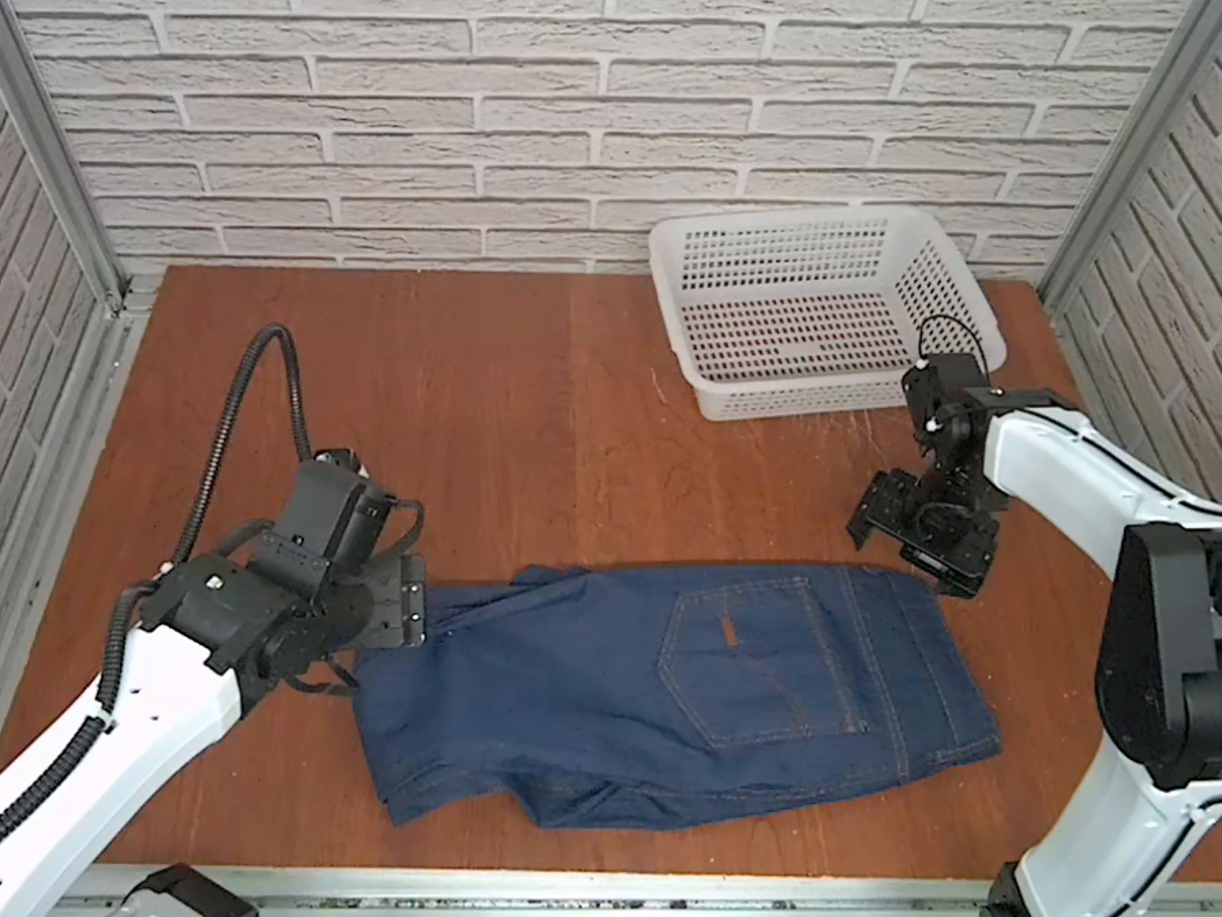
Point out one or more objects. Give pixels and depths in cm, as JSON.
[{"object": "dark blue denim trousers", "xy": [562, 699], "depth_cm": 87.6}, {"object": "white plastic laundry basket", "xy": [767, 311], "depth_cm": 122.4}]
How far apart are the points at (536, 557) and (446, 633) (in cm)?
16.2
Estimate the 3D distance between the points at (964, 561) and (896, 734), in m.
0.161
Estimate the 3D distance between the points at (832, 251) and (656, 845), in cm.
72.8
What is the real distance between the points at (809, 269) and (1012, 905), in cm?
74.6
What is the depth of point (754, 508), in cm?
104.3
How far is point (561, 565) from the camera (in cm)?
100.0
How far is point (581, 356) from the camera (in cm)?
118.4
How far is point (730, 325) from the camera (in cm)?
120.7
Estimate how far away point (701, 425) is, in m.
1.101
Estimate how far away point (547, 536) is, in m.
1.017
